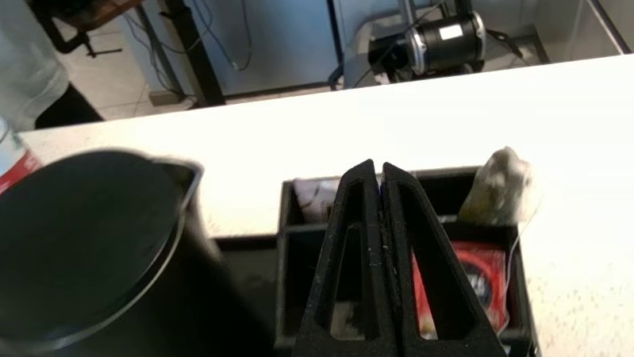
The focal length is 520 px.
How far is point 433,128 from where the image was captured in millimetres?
536

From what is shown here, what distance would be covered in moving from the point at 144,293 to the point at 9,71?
1.910 ft

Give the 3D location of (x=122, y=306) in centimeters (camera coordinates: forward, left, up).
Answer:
(24.1, 9.0, -6.0)

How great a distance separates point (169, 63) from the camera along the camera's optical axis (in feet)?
6.02

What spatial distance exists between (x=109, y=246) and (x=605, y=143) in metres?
0.44

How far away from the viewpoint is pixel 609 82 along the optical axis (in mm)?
530

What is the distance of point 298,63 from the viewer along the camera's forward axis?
185.1 cm

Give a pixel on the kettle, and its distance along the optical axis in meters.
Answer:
(87, 296), 0.241 meters

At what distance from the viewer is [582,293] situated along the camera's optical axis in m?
0.39

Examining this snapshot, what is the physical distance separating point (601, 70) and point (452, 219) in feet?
1.04

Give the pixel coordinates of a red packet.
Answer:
(476, 284)

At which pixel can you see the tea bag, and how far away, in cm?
[500,185], 32.7 cm

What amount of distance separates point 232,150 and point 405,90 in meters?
0.20

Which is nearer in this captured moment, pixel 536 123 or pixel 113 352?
pixel 113 352

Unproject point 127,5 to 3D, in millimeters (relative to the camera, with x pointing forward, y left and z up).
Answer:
(993, 351, 321)

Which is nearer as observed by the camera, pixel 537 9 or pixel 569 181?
pixel 569 181

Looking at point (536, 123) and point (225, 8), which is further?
point (225, 8)

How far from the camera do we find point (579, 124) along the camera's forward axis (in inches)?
19.71

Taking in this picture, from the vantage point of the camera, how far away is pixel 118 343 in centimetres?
24.8

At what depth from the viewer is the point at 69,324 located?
233mm

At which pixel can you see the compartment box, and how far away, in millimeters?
[301, 232], 375 millimeters
